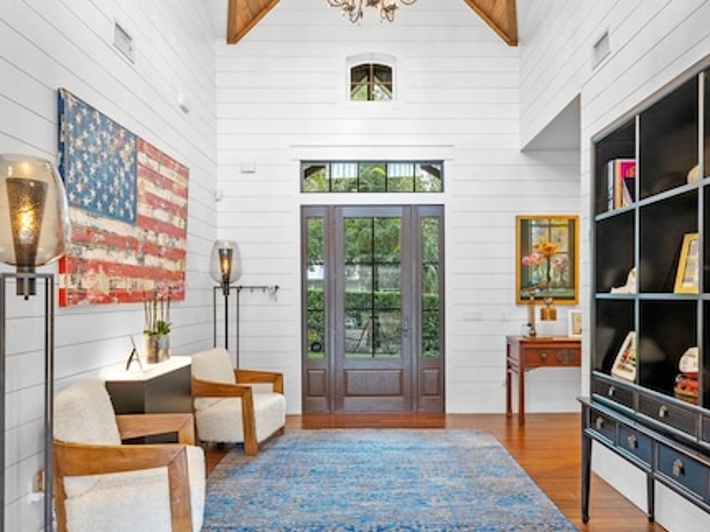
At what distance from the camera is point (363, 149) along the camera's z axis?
6.48m

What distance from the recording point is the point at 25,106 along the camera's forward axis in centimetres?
304

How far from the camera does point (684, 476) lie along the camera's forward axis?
2.24 m

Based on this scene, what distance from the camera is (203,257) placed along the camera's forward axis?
19.6ft

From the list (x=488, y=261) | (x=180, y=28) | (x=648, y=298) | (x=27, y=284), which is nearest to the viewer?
(x=27, y=284)

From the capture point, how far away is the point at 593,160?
10.7ft

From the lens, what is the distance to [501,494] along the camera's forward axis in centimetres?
365

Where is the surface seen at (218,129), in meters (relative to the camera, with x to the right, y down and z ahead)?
(-1.44, -1.44, 6.55)

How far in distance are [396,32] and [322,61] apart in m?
0.84

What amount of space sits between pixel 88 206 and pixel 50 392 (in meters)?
1.55

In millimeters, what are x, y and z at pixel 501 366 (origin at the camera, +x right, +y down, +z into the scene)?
(1550, 1062, 6334)

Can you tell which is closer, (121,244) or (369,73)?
(121,244)

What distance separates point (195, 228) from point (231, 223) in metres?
0.76

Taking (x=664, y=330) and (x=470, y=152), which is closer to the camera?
(x=664, y=330)

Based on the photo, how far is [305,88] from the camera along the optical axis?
21.4ft

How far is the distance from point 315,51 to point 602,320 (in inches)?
178

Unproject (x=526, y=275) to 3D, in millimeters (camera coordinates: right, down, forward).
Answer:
(1808, 107, 6357)

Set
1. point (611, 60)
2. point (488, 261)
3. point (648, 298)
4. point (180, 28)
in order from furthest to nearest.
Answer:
point (488, 261) → point (180, 28) → point (611, 60) → point (648, 298)

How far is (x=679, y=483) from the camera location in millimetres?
2281

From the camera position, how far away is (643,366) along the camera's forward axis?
2.73m

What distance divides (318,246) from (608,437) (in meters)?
4.05

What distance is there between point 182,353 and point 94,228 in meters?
1.92

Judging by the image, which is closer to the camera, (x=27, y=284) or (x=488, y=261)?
(x=27, y=284)
